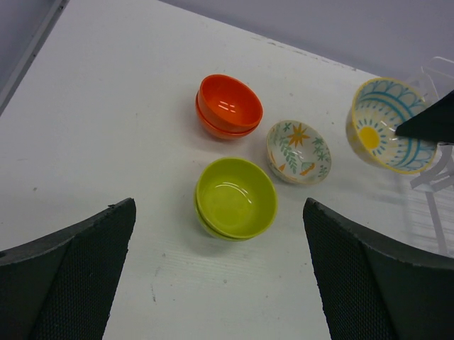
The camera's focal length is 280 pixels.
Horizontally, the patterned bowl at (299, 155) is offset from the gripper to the right.
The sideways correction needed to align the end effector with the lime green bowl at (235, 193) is 16 mm to the right.
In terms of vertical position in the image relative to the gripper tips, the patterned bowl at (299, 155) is further up.
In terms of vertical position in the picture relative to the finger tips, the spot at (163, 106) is further up.
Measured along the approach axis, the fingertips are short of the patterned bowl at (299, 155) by 281 mm.
